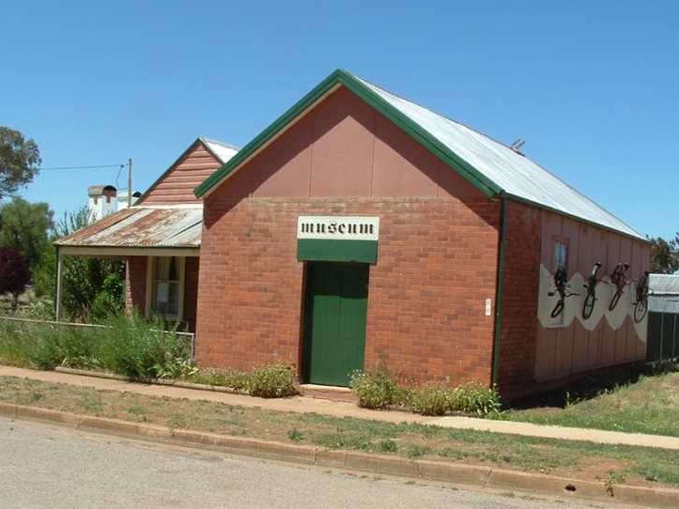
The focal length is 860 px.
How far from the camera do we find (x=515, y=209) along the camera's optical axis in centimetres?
1398

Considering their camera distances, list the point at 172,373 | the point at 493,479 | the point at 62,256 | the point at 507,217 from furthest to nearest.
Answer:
the point at 62,256 > the point at 172,373 > the point at 507,217 > the point at 493,479

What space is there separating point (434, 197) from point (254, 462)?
230 inches

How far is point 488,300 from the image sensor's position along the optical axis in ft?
43.9

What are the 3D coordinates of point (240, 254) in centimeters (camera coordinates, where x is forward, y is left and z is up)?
(1571, 179, 1)

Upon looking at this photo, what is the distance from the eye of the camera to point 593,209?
2075cm

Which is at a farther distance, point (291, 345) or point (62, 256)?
point (62, 256)

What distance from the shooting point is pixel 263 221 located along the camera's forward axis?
15521mm

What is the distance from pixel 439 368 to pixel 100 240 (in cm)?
970

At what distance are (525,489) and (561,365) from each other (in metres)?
8.60

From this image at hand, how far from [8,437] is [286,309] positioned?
5519 mm

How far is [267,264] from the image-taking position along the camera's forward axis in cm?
1543

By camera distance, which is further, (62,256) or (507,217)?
(62,256)

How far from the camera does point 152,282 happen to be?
70.5 feet

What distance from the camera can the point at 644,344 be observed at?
24.6 meters

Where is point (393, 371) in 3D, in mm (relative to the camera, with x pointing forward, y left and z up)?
(14038, -887, -1904)

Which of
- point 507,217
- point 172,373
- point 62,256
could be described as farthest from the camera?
point 62,256

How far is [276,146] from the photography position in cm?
1549

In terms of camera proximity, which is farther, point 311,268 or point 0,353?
point 0,353

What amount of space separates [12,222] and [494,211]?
65.2m

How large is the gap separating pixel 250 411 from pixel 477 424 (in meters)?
3.32

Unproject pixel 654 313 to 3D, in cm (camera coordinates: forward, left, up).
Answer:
(2668, -981, -183)

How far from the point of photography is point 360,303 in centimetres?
1486
